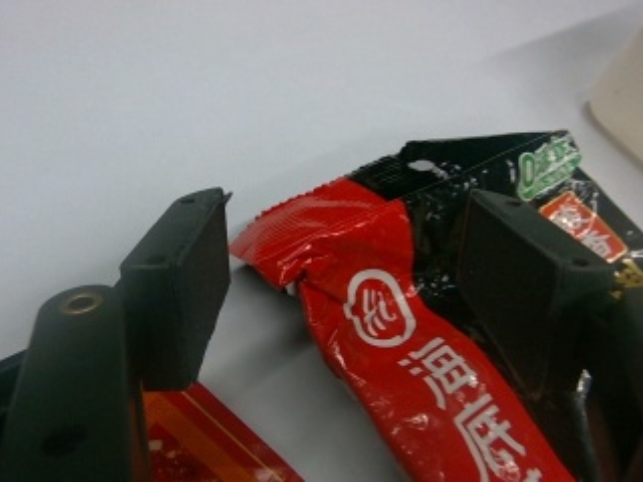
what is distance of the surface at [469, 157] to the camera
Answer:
16.6 centimeters
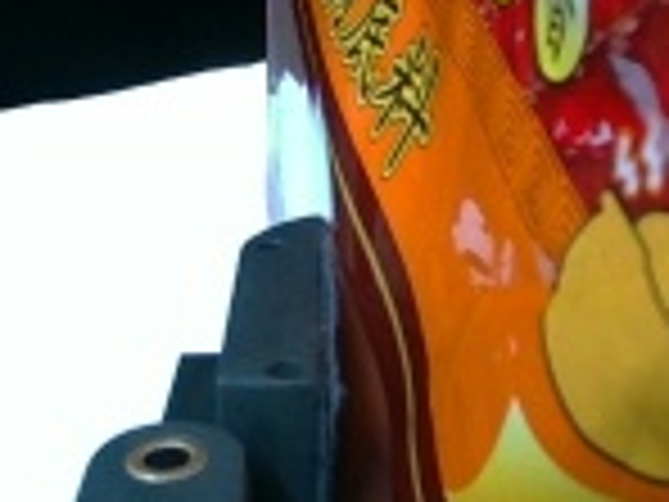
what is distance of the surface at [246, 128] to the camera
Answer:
60.9 centimeters
